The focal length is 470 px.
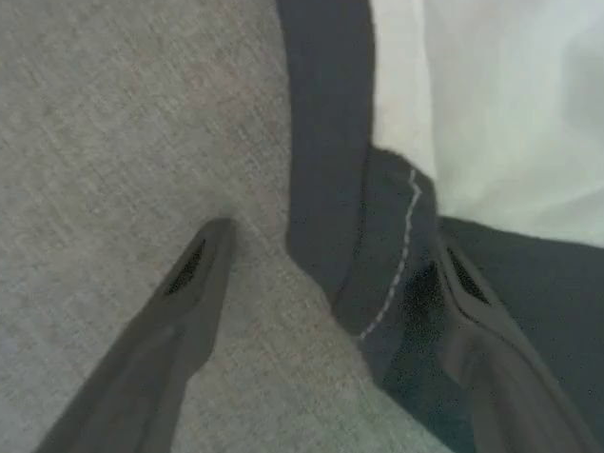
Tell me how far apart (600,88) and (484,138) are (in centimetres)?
2.5

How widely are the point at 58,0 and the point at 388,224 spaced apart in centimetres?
8.3

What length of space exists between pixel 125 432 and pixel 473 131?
0.264 ft

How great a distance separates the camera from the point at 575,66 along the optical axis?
0.091m

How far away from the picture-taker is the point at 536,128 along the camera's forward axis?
0.308 ft

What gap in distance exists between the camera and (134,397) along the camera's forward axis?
0.234 feet

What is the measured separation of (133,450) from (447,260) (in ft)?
0.207

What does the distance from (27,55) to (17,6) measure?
1.1 centimetres

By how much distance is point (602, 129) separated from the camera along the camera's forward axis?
94 millimetres

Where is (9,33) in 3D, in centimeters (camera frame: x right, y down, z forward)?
(-6.3, -4.1, 9.6)

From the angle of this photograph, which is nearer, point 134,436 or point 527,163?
point 134,436

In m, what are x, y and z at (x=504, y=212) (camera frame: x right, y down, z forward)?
(0.043, -0.003, 0.100)

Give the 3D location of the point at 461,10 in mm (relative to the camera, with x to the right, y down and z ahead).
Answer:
(31, -43, 89)

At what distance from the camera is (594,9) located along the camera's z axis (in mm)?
88

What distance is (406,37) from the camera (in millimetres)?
88

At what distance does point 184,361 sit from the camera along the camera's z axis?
0.082 metres

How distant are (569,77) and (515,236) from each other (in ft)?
0.113

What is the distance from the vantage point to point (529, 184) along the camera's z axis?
0.317 ft

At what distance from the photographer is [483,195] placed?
0.323 ft

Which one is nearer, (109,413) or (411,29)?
(109,413)
